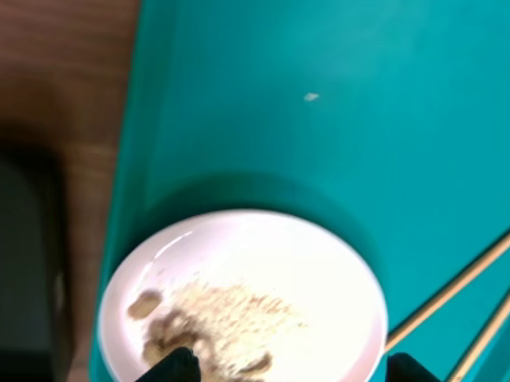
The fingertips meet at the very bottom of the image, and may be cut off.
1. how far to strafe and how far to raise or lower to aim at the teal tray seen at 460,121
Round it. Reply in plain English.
Shift it 10 centimetres to the right and 2 centimetres up.
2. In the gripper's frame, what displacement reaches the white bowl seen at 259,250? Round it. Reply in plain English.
In the end effector's own frame, reaching the white bowl seen at 259,250 takes a move of 2 centimetres to the left, 6 centimetres down and 16 centimetres forward.
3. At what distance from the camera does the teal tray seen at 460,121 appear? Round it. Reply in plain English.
I'd say 25 centimetres.
